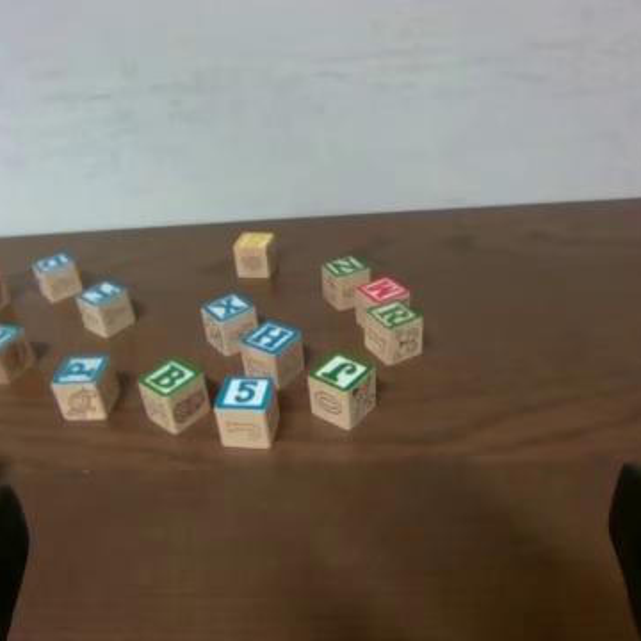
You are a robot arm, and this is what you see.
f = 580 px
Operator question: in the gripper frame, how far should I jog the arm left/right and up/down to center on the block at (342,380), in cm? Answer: 2.1 right; 10.2 down
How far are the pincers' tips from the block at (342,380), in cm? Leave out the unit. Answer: 24.3
